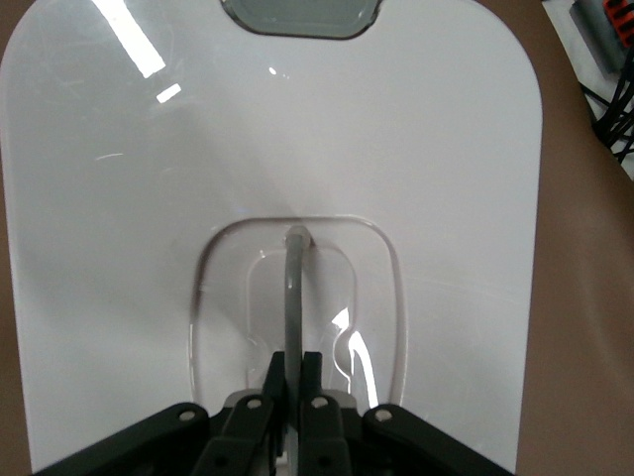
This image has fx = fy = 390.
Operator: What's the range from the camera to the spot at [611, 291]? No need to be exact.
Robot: About 49 cm
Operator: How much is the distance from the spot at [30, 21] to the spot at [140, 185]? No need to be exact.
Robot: About 7 cm
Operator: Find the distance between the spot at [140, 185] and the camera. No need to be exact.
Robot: About 16 cm
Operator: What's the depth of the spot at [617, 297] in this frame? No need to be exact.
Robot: About 49 cm
